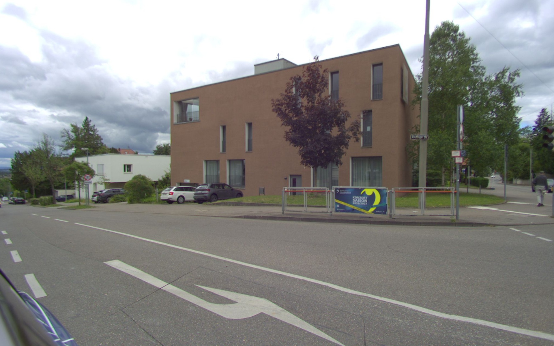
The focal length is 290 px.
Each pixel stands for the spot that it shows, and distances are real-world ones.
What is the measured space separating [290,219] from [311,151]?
555cm

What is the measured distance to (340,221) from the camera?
10.0m

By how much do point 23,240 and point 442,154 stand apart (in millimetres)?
20868

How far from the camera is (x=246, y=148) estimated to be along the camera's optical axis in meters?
26.1

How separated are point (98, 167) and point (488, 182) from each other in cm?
6118

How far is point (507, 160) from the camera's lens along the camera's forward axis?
18647 millimetres

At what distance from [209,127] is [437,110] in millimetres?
19516

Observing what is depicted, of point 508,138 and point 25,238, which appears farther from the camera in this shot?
point 508,138

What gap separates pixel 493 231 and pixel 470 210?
454 cm

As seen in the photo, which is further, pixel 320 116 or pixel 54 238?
pixel 320 116

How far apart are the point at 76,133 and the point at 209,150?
61.4 meters

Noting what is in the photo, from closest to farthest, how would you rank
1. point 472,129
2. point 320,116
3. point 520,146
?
point 320,116 → point 472,129 → point 520,146

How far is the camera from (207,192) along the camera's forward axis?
2080cm

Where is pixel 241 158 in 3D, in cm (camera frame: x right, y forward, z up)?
(-285, 2625, 117)

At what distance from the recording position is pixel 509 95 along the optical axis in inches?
728

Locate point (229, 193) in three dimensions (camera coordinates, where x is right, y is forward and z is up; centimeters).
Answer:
(-333, 2228, -159)

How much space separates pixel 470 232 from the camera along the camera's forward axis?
25.9 feet

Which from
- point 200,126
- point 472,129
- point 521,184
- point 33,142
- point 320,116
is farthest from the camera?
point 521,184

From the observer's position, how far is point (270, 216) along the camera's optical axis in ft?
38.1

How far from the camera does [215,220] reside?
40.5 feet

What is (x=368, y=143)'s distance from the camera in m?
20.6

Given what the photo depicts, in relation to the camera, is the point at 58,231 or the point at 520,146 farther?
the point at 520,146

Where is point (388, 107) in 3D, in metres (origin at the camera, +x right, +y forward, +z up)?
(7.82, 19.46, 4.21)
